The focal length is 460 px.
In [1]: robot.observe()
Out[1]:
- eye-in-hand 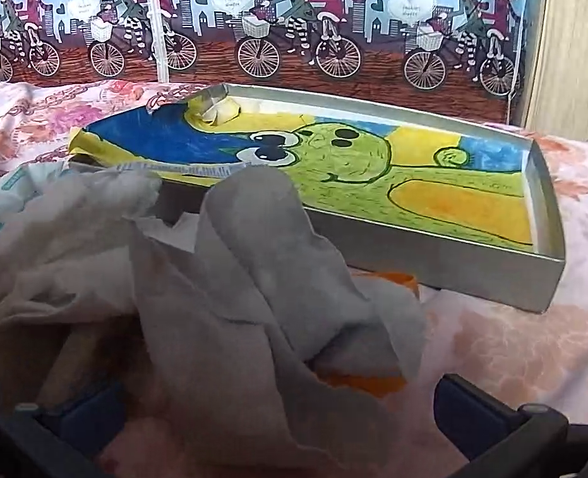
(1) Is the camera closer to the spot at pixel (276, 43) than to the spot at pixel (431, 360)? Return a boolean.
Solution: False
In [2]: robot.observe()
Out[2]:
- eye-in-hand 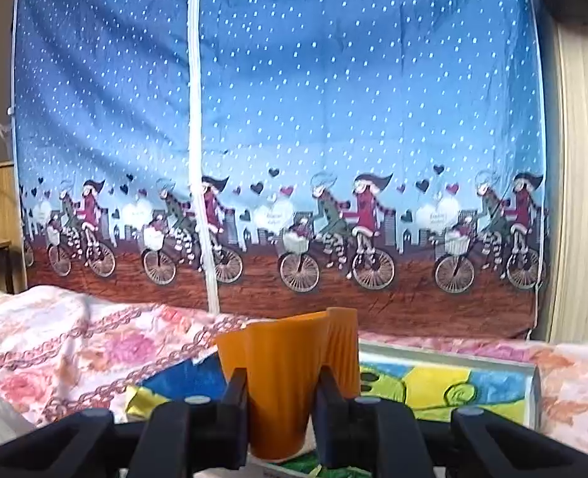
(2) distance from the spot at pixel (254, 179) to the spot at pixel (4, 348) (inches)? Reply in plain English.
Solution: approx 26.6 inches
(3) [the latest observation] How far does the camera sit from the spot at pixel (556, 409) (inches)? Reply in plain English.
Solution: I'd say 14.9 inches.
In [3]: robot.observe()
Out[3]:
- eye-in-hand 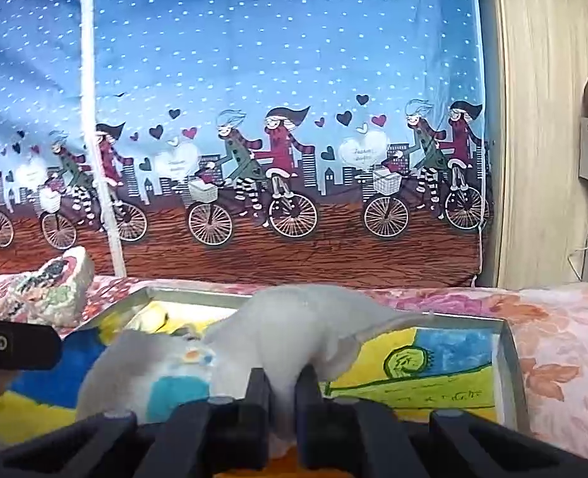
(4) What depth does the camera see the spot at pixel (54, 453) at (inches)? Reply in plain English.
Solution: Close to 2.8 inches.
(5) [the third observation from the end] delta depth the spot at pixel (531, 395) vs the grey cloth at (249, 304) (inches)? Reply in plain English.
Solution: Around 2.3 inches deeper.
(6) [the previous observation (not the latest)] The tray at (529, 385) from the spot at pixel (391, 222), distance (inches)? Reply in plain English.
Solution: 24.9 inches
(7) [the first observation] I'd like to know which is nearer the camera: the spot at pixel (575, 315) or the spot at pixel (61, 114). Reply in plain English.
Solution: The spot at pixel (575, 315) is closer to the camera.
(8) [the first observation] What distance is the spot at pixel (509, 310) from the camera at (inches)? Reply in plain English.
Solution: I'd estimate 9.7 inches.
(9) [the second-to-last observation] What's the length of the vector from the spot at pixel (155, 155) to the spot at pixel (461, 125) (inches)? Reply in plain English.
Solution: Straight line: 28.9 inches.
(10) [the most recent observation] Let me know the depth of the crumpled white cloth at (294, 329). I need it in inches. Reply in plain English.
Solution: About 5.4 inches from the camera.
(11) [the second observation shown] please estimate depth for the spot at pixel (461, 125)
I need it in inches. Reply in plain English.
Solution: Approximately 38.3 inches.
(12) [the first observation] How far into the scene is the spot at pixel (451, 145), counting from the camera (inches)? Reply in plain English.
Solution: 18.3 inches, roughly.
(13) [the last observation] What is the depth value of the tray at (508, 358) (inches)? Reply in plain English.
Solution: Depth: 12.3 inches.
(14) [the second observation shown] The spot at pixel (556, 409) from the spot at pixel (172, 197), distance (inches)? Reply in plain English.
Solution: Roughly 38.5 inches in a straight line.
